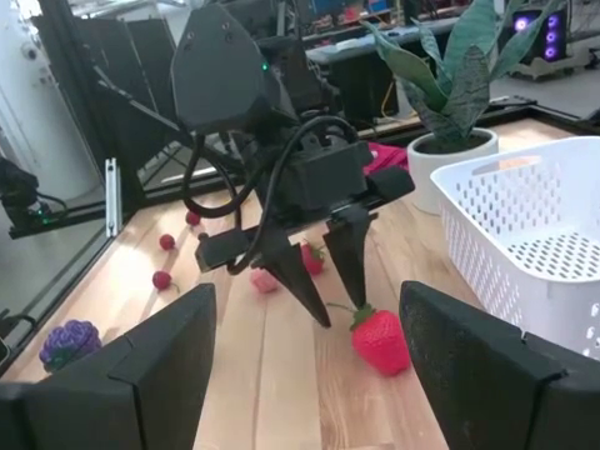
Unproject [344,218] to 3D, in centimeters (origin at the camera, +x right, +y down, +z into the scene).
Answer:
(3.4, -0.5, 32.5)

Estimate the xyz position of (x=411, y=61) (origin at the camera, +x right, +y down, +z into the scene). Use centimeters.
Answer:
(11.6, -17.0, 43.2)

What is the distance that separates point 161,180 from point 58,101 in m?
3.840

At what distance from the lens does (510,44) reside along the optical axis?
416 mm

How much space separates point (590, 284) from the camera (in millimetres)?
215

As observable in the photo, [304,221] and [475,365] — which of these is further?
[304,221]

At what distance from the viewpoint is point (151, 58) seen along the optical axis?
451.1cm

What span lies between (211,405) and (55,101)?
4.465 m

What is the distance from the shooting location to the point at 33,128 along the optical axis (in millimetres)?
3710

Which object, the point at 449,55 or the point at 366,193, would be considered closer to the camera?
the point at 366,193

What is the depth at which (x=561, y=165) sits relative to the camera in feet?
1.260

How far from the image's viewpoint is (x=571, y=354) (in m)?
0.069

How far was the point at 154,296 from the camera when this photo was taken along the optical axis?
1.514 feet

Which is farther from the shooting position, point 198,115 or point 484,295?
point 484,295

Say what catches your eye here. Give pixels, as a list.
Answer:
- bin wall (519, 256)

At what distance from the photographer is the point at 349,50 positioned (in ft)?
3.431

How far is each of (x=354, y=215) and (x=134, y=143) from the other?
0.557m

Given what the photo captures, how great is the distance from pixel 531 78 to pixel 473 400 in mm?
5135
